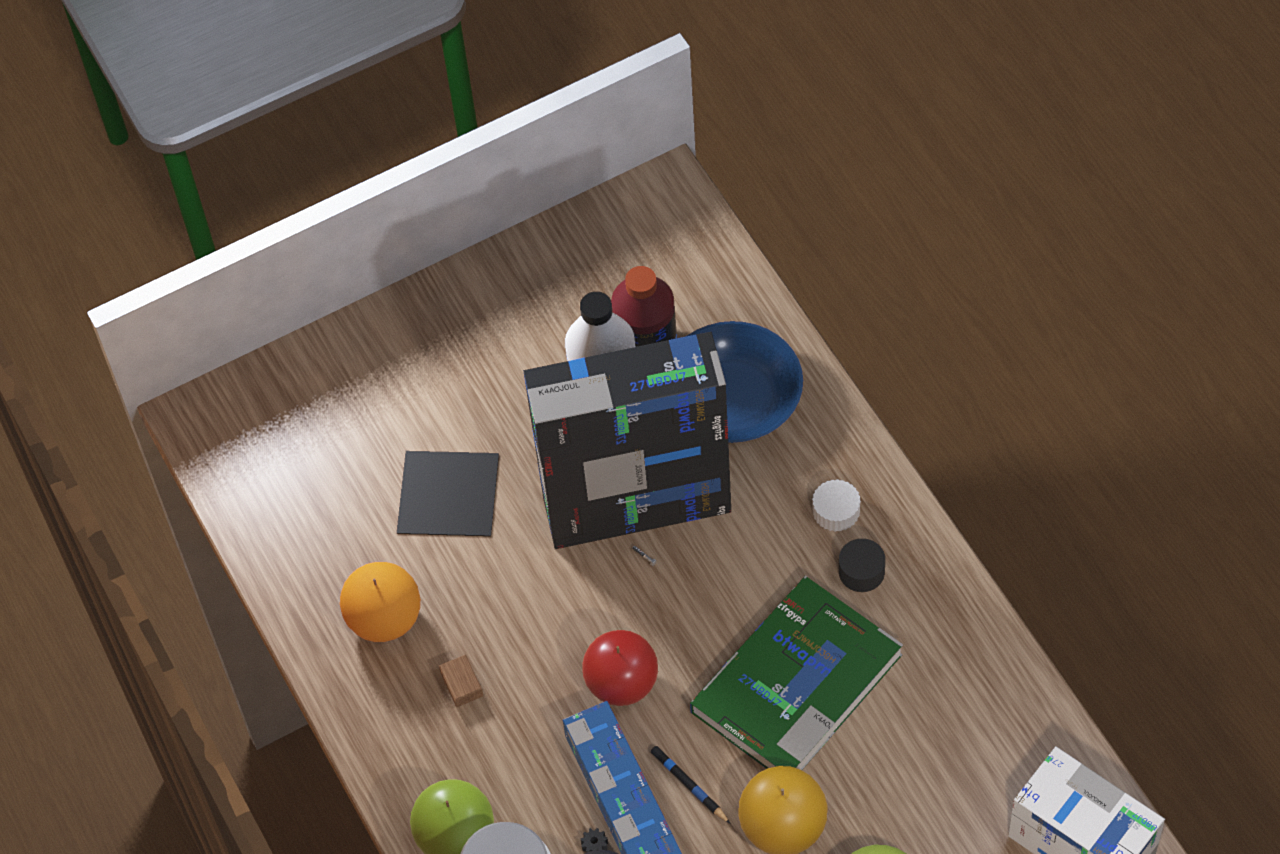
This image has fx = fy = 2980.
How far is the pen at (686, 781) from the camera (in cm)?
281.4
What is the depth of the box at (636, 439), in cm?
275.0
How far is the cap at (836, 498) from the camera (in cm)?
298.0
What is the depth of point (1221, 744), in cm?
363.4
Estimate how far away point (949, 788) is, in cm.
274.0
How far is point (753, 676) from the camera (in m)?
2.783
